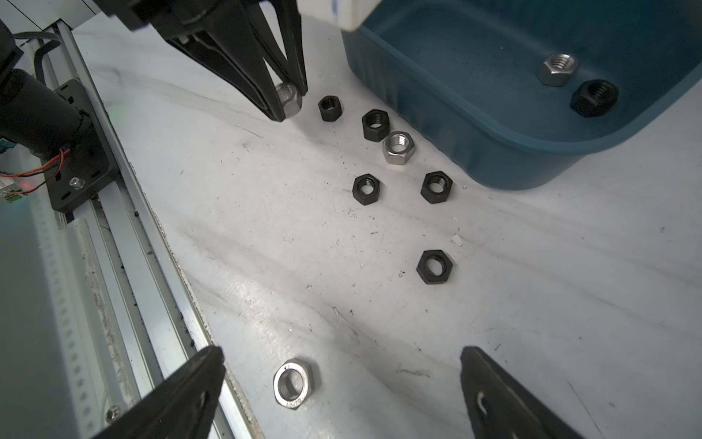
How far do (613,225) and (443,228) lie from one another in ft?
0.364

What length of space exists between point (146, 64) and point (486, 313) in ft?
1.572

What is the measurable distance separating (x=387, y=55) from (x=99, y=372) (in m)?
0.309

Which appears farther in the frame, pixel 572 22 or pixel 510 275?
pixel 572 22

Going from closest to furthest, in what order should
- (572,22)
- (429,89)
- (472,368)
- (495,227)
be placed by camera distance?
(472,368) < (429,89) < (495,227) < (572,22)

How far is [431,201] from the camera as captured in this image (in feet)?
0.634

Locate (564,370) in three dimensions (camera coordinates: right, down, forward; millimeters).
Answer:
(131, 83, 144)

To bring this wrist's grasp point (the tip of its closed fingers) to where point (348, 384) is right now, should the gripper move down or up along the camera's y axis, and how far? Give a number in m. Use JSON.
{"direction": "down", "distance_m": 0.049}

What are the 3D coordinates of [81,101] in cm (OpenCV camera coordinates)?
(-32.8, -13.9, 30.8)

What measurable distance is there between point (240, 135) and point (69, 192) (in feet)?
0.612

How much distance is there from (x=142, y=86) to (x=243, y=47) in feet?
0.899

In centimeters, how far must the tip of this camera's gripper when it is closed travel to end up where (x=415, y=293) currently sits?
9.4

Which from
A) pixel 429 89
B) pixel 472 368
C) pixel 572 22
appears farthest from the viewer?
pixel 572 22

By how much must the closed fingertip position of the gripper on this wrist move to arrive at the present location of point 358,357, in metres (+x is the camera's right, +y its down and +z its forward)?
(0.010, 0.035, 0.069)

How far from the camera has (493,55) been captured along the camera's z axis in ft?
0.784

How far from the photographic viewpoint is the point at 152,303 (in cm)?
20.4

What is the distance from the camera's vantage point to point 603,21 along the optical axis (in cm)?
19.0

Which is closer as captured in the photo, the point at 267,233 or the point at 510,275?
the point at 510,275

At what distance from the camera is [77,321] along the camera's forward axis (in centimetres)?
20.7

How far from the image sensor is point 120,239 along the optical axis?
0.235m

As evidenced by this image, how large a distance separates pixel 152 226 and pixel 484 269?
28.9cm

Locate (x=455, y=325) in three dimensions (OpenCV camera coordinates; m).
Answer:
(0.075, 0.065, 0.162)

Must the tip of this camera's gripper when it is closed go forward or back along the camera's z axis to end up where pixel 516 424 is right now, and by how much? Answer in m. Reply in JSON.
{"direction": "back", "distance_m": 0.027}

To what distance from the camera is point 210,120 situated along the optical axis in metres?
0.275

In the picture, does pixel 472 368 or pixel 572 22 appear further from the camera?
pixel 572 22

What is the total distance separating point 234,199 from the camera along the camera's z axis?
0.229 m

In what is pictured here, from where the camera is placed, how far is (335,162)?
22.6 centimetres
